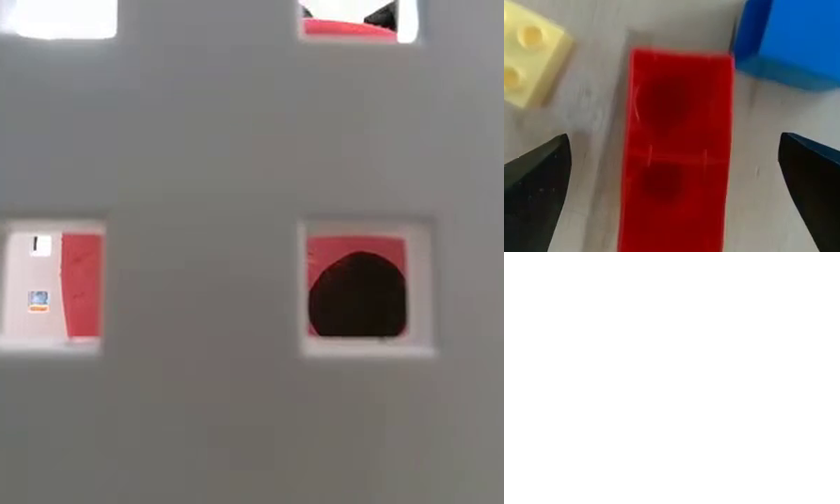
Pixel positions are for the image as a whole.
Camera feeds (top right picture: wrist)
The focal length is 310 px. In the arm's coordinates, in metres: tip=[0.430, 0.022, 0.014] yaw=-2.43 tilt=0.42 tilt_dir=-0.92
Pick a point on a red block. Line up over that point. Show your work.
Red block: pixel (675, 153)
Where the gripper would land: (682, 152)
Gap right in the picture ~ -0.004 m
Gap up in the picture ~ 0.001 m
Picture right, in the arm's axes = (cos(yaw), sin(yaw)) = (cos(-2.43), sin(-2.43)) = (-0.757, -0.653)
Picture up, in the arm's axes = (-sin(yaw), cos(yaw)) = (0.653, -0.757)
Move = gap right * picture right + gap up * picture up = -0.004 * (-0.757, -0.653) + 0.001 * (0.653, -0.757) = (0.004, 0.002) m
Target = tip + move = (0.430, 0.022) + (0.004, 0.002) = (0.434, 0.024) m
Distance to move = sqrt(0.004**2 + 0.002**2) = 0.004 m
Lined up to begin with (within 0.02 m)? 0.004 < 0.02, so yes
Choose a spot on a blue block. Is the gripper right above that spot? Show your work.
Blue block: pixel (821, 30)
Where the gripper would land: (682, 152)
Gap right in the picture ~ 0.044 m
Gap up in the picture ~ 0.041 m
Picture right, in the arm's axes = (cos(yaw), sin(yaw)) = (cos(-2.43), sin(-2.43)) = (-0.757, -0.653)
Picture up, in the arm's axes = (-sin(yaw), cos(yaw)) = (0.653, -0.757)
Move = gap right * picture right + gap up * picture up = 0.044 * (-0.757, -0.653) + 0.041 * (0.653, -0.757) = (-0.007, -0.060) m
Target = tip + move = (0.430, 0.022) + (-0.007, -0.060) = (0.423, -0.038) m
Distance to move = sqrt((-0.007)**2 + (-0.060)**2) = 0.060 m
Lined up (within 0.02 m)? 0.060 >= 0.02, so no
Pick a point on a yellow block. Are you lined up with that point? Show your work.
Yellow block: pixel (509, 48)
Where the gripper would land: (682, 152)
Gap right in the picture ~ -0.062 m
Gap up in the picture ~ 0.036 m
Picture right, in the arm's axes = (cos(yaw), sin(yaw)) = (cos(-2.43), sin(-2.43)) = (-0.757, -0.653)
Picture up, in the arm's axes = (-sin(yaw), cos(yaw)) = (0.653, -0.757)
Move = gap right * picture right + gap up * picture up = -0.062 * (-0.757, -0.653) + 0.036 * (0.653, -0.757) = (0.070, 0.013) m
Target = tip + move = (0.430, 0.022) + (0.070, 0.013) = (0.500, 0.035) m
Distance to move = sqrt(0.070**2 + 0.013**2) = 0.071 m
Lined up (within 0.02 m)? 0.071 >= 0.02, so no
